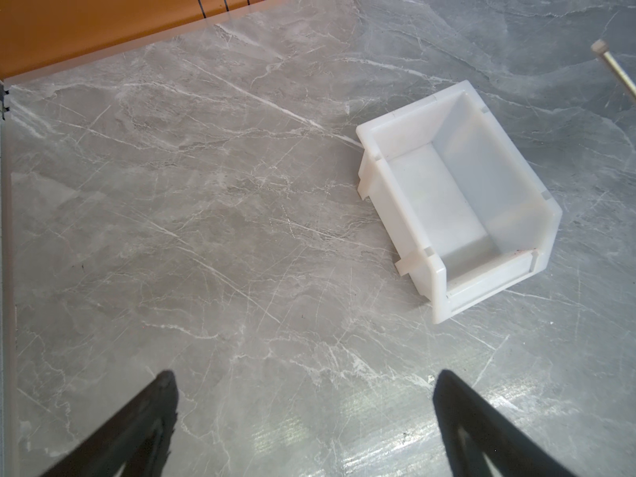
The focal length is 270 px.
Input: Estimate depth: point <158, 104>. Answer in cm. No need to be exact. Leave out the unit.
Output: 35
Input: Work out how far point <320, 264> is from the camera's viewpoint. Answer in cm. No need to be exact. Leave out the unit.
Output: 29
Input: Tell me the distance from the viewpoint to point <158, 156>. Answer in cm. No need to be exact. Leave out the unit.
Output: 33
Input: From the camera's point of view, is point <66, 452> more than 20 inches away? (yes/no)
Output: no
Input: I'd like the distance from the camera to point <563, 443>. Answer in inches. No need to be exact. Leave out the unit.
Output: 10
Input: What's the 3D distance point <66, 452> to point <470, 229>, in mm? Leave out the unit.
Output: 460
